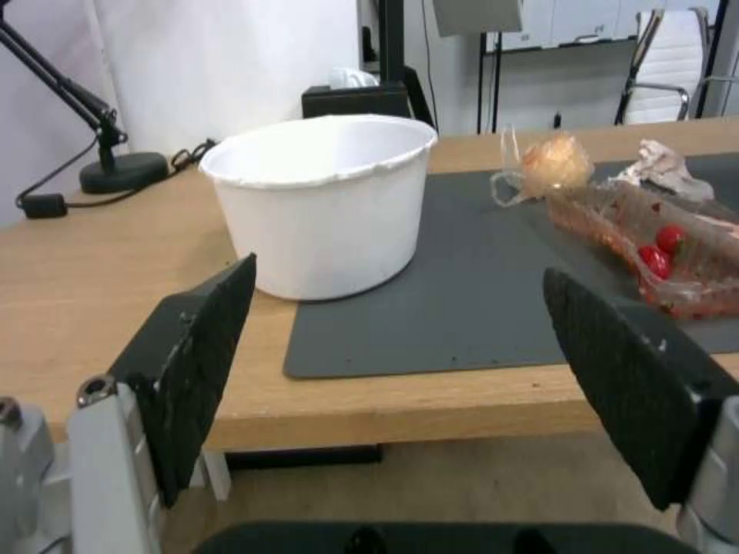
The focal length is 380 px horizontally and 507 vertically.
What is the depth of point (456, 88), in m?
2.953
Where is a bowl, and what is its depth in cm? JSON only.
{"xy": [323, 203], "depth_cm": 28.6}
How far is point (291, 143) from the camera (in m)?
0.463
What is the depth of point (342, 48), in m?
0.783
